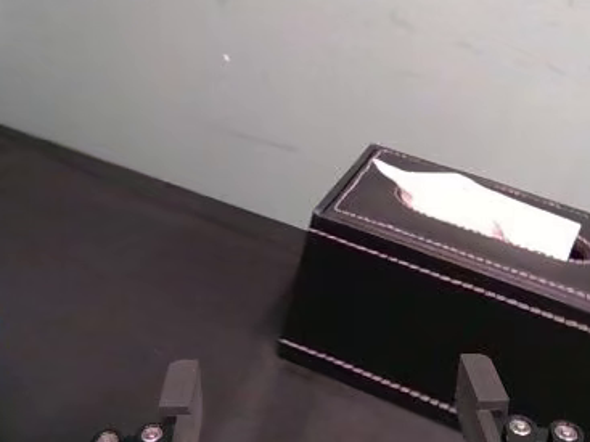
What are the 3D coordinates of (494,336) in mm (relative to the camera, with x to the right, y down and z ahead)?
(98, 56, 315)

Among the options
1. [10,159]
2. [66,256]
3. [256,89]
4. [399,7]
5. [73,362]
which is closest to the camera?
[73,362]

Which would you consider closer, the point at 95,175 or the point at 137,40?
the point at 95,175

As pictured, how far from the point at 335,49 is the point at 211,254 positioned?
1.149 feet

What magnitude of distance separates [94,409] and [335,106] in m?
0.494

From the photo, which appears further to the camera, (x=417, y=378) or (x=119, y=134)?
(x=119, y=134)

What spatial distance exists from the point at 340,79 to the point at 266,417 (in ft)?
1.539

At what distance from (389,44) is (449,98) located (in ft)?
0.287

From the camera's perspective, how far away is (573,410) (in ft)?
1.037

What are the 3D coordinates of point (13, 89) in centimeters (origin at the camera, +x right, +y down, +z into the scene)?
(-39.6, -18.6, 87.3)

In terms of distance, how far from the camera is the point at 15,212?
440 millimetres

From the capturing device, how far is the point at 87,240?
16.90 inches

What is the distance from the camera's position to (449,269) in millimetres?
308

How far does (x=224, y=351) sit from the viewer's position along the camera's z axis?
0.363 meters

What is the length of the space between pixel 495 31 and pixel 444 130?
0.389 feet

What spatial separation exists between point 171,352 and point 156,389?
2.9cm

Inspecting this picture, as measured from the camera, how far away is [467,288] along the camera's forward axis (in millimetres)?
310

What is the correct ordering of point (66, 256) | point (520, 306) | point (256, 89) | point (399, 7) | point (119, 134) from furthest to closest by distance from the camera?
point (119, 134) → point (256, 89) → point (399, 7) → point (66, 256) → point (520, 306)

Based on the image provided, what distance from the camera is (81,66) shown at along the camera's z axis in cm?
82.2

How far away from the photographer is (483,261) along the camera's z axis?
31.4cm

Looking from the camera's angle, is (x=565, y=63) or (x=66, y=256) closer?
(x=66, y=256)

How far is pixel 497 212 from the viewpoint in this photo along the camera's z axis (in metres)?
0.348

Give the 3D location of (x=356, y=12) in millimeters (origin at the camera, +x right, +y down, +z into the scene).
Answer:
(67, -228, 676)
